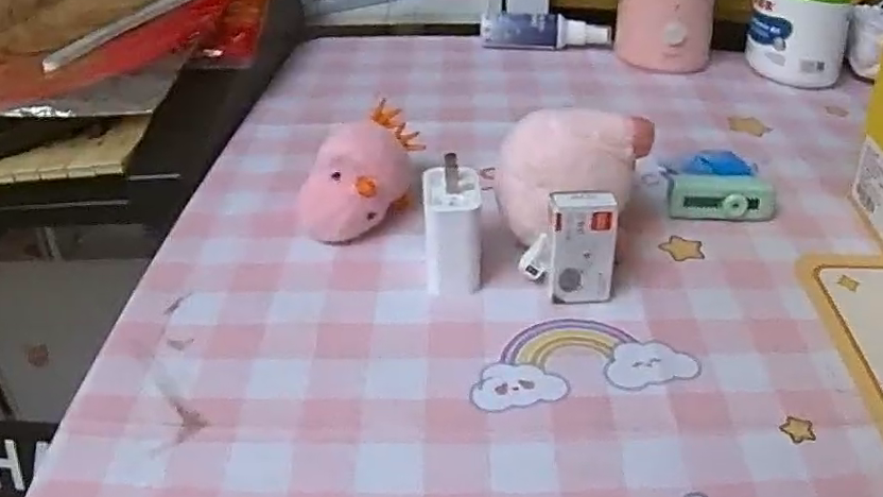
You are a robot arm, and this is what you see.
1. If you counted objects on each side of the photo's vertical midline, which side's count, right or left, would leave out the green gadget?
left
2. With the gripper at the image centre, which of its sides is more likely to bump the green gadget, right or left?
right
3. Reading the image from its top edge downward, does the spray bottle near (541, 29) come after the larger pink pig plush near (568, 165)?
no
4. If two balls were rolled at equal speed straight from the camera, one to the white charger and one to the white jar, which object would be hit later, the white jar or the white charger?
the white jar
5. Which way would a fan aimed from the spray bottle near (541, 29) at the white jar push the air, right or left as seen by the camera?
right
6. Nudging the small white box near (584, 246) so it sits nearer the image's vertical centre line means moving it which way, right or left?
left
